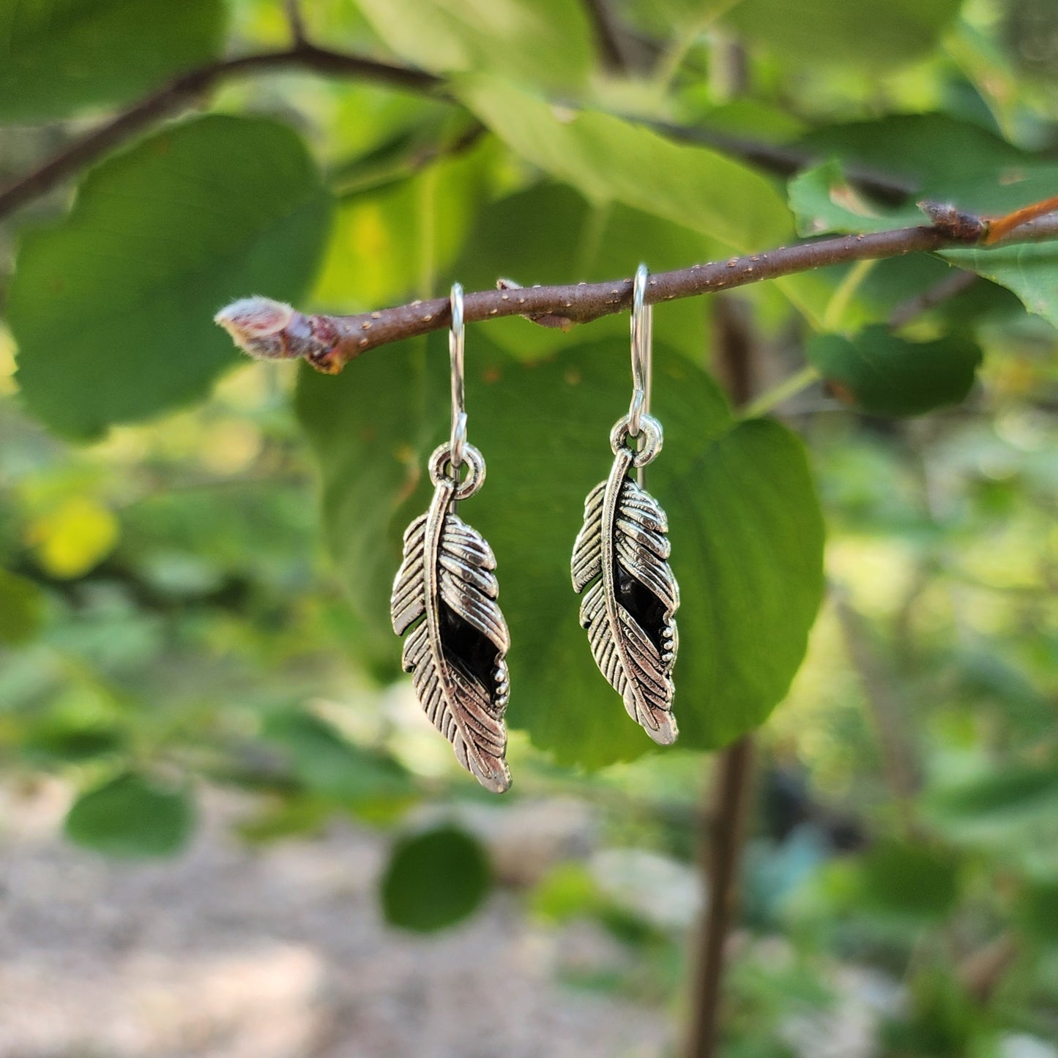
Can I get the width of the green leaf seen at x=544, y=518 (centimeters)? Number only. 5.0
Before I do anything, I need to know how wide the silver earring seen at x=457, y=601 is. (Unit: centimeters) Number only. 0.8
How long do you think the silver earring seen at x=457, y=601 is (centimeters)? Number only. 3.9
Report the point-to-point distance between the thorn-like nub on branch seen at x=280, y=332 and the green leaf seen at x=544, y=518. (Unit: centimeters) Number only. 4.3
